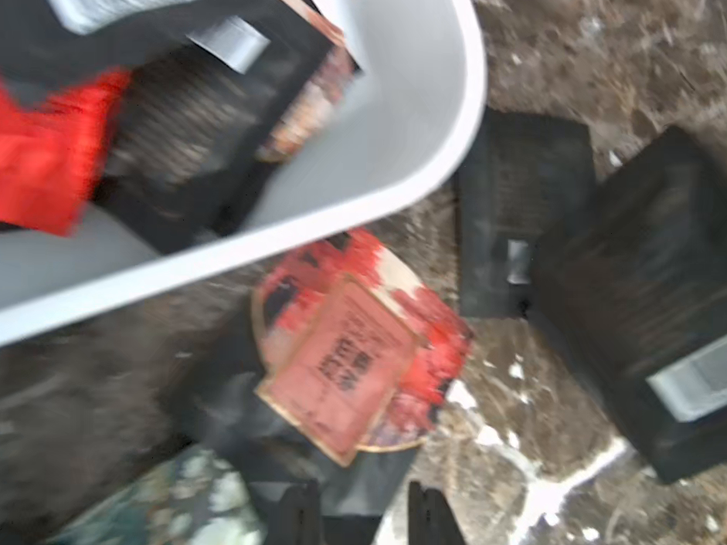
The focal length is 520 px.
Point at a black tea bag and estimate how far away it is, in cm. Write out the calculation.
Location: (528, 181)
Opposite edges: (526, 114), (526, 303)
Size in the image = 303 - 114 = 189 px
Actual size ~ 8.3 cm
Depth = focal length * actual size / size in the image = 520 * 8.3 / 189 = 22.8 cm
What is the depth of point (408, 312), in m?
0.195
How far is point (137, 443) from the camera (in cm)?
16.0
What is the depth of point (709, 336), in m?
0.150
